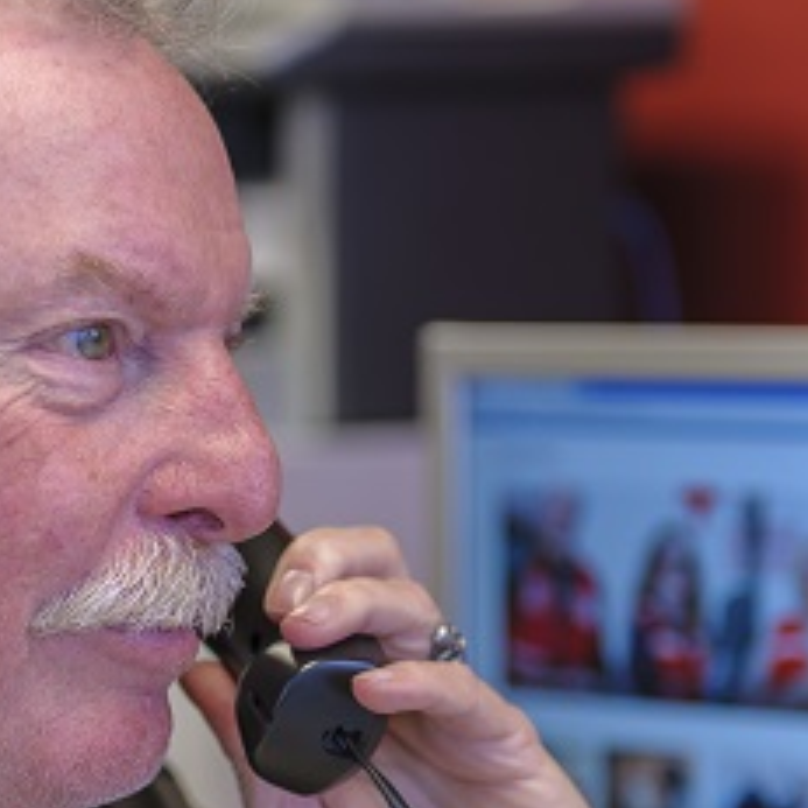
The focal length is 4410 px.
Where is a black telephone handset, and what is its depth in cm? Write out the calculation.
Pixel: (295, 687)
Opposite edges: (243, 543), (330, 785)
Span in pixels = sqrt((330 - 243)^2 + (785 - 543)^2) = 257 px
Physical span ≈ 7.4 cm
Distance from the camera = focal length * physical span / span in pixels = 4410 * 7.4 / 257 = 127.0 cm
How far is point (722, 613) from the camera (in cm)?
146.7
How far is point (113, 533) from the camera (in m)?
1.166
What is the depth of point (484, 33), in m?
1.855
